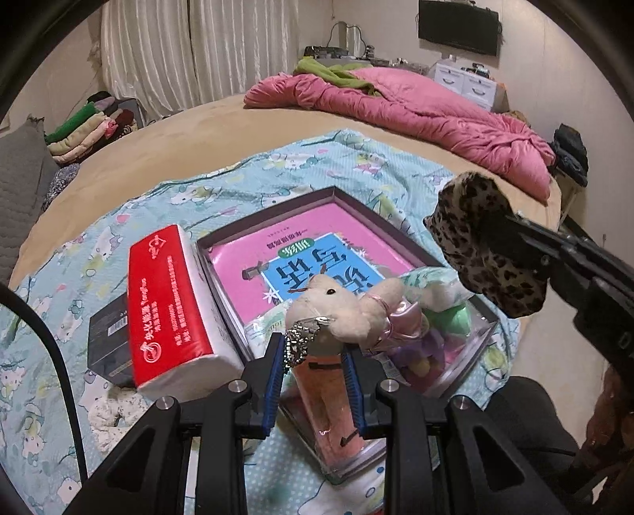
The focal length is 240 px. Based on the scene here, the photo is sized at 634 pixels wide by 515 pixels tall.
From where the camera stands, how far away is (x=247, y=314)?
250 millimetres

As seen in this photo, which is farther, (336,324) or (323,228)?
(323,228)

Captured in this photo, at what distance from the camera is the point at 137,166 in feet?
1.909

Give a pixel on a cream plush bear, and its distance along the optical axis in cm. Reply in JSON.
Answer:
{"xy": [349, 309], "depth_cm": 11.2}

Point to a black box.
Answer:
(107,337)

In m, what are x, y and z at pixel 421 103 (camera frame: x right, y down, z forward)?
(0.364, -0.590, 0.613)

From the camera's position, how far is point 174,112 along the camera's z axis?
180.7 centimetres

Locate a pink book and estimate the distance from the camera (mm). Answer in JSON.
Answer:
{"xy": [277, 254], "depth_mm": 305}

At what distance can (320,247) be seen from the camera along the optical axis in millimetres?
313

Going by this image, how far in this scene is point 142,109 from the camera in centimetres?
154.5

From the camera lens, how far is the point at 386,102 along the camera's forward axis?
648mm

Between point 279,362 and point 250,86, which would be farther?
point 250,86

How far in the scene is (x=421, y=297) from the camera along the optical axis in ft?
0.678

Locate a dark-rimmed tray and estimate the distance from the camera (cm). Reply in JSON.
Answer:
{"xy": [277, 206], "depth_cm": 33.3}

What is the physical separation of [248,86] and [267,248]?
2.911m

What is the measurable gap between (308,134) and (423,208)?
0.433m

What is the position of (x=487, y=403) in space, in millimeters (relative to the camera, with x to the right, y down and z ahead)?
(191, 139, 191)

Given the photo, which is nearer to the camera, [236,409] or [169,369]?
[236,409]

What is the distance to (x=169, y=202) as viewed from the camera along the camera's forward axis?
0.415 metres

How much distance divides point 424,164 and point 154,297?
549 mm

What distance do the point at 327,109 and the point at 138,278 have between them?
35.31 inches

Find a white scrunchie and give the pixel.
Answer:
[107,412]
